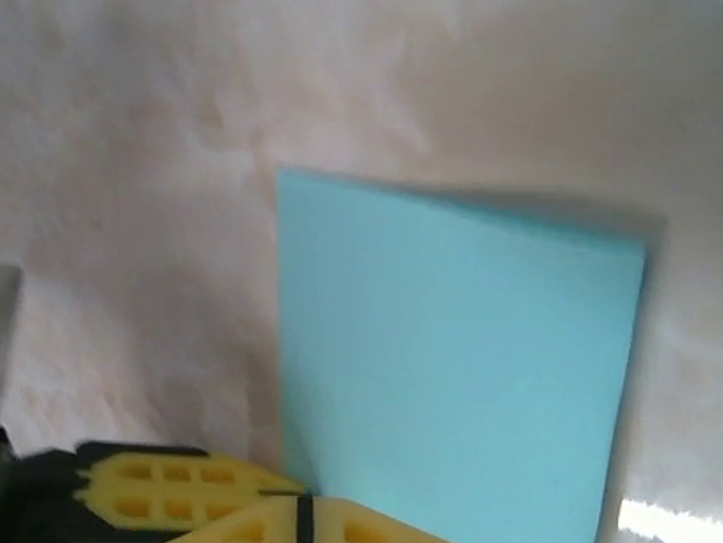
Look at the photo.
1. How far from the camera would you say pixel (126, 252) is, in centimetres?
Roughly 24.0 centimetres.
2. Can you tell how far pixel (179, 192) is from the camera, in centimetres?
Roughly 21.0 centimetres.
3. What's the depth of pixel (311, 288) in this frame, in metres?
Roughly 0.179 metres.
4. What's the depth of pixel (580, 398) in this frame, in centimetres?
Roughly 13.5 centimetres.
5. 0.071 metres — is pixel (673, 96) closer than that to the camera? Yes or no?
No.
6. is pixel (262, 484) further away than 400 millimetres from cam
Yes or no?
No.
